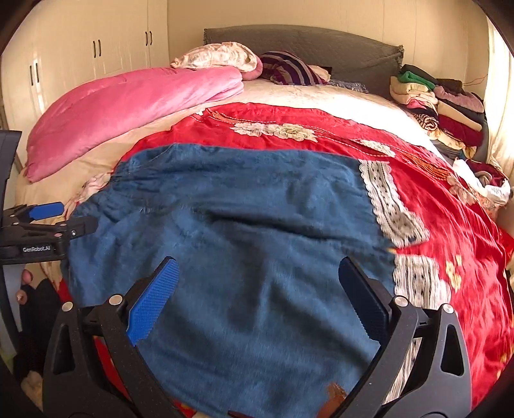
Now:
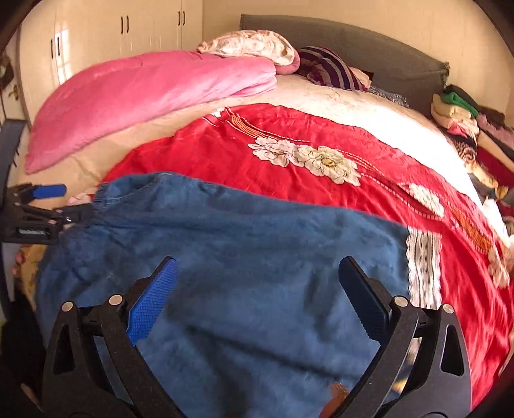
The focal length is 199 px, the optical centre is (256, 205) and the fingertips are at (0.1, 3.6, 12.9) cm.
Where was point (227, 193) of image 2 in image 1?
[222, 149]
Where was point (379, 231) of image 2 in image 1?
[335, 162]
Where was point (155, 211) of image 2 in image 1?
[174, 164]
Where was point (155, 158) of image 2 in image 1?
[160, 141]
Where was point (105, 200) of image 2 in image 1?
[127, 169]
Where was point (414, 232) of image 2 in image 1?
[364, 162]
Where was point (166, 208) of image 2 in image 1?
[181, 161]
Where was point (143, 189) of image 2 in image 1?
[160, 155]
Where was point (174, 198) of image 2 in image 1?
[185, 156]
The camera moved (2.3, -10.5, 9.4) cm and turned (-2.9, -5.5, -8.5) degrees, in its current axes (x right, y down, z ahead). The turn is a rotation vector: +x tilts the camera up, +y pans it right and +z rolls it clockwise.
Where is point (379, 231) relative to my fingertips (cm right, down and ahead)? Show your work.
In image 1: (335, 162)
Lens distortion: too large to triangulate
Estimated depth ≈ 22.5 cm
Right of the camera ≈ 16.3 cm
Down from the camera ≈ 3.4 cm
Offset = (right, down, depth) − fingertips = (16.3, 3.4, 22.5) − (0.1, 3.6, 12.9) = (16.2, -0.2, 9.6) cm
Between the fingers? no
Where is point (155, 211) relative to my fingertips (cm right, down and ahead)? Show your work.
In image 1: (174, 164)
Lens distortion: too large to triangulate
Estimated depth ≈ 21.1 cm
Right of the camera ≈ -11.8 cm
Down from the camera ≈ 0.7 cm
Offset = (right, down, depth) − fingertips = (-11.8, 0.7, 21.1) − (0.1, 3.6, 12.9) = (-11.9, -2.9, 8.2) cm
Between the fingers? no
